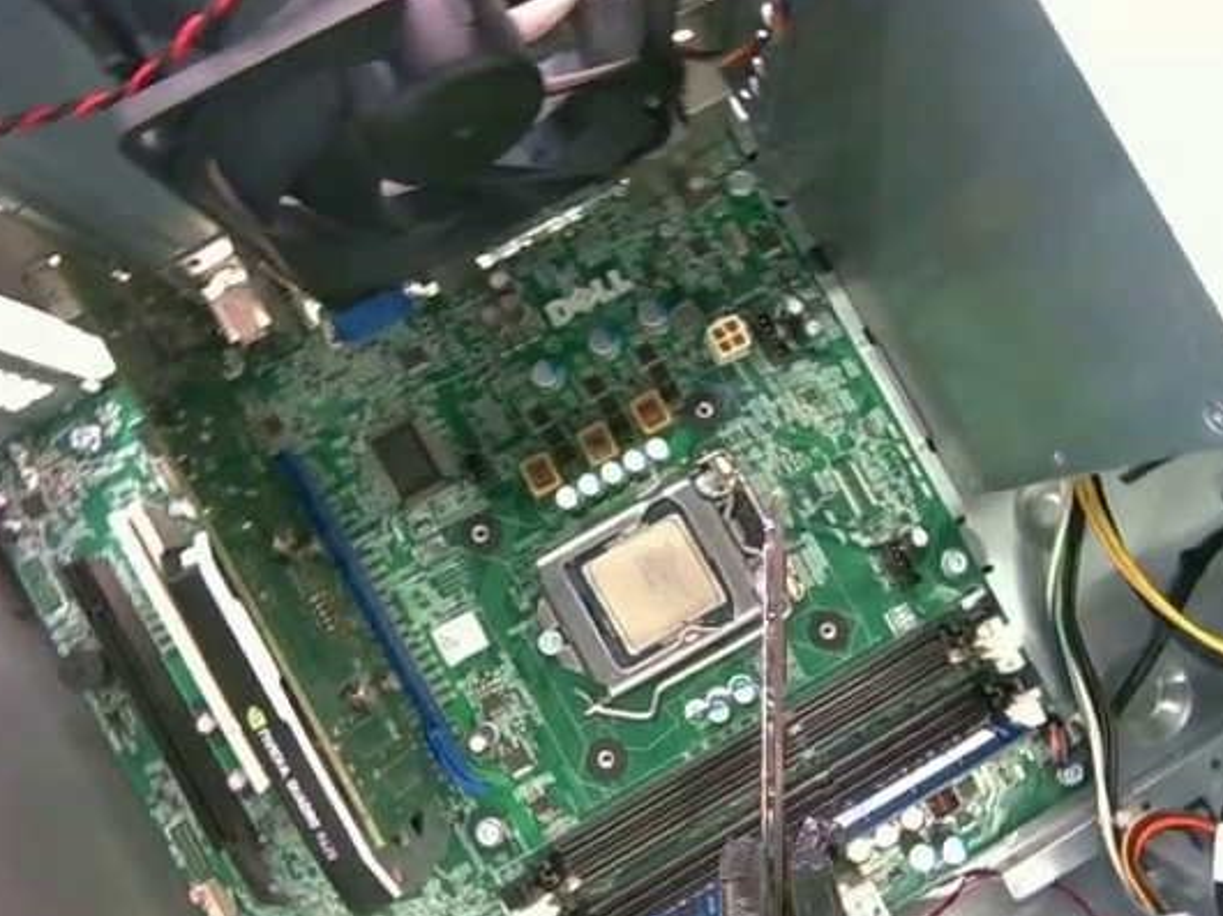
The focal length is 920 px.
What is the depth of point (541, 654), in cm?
26.7
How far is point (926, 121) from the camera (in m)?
0.189
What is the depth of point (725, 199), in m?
0.278
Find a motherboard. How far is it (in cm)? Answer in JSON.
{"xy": [391, 577], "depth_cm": 26.6}
